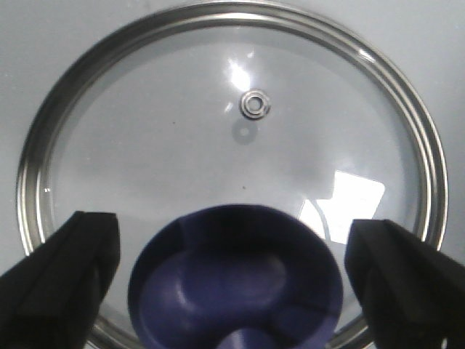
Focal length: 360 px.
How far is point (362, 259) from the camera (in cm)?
9.3
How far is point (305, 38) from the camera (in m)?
0.136
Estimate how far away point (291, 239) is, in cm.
10.3
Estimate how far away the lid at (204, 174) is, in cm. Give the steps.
Actual size ~ 17.0 cm
Opposite edges: (19, 175), (444, 174)
Apparent size = sqrt((444 - 19)**2 + (175 - 174)**2) = 425 px
Distance = focal length * actual size / apparent size = 360 * 17.0 / 425 = 14.4 cm
